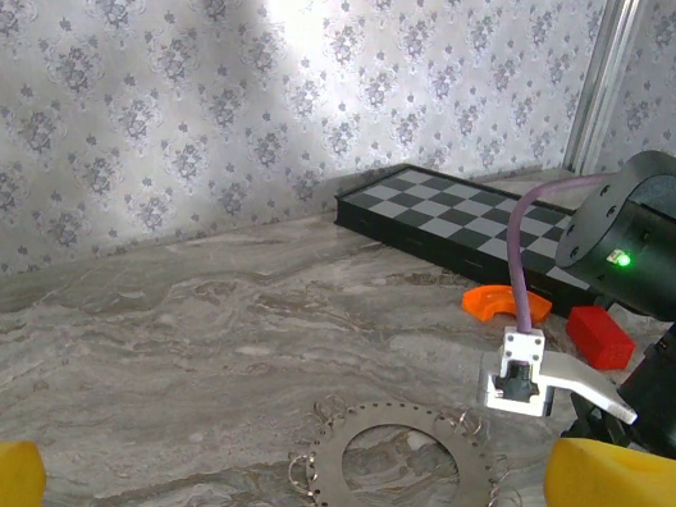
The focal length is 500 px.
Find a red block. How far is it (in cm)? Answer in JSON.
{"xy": [607, 350], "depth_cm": 45.0}
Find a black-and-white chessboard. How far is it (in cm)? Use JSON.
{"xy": [448, 222], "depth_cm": 63.3}
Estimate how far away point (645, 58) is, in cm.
80.0
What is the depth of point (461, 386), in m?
0.450
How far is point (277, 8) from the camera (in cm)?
63.1
